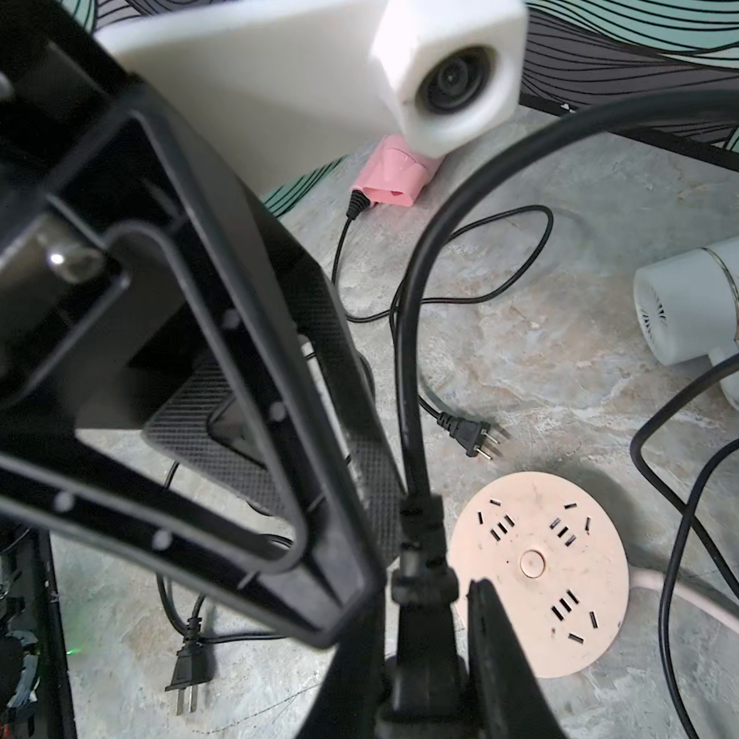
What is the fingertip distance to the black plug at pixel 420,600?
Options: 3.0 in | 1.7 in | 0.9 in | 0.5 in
0.5 in
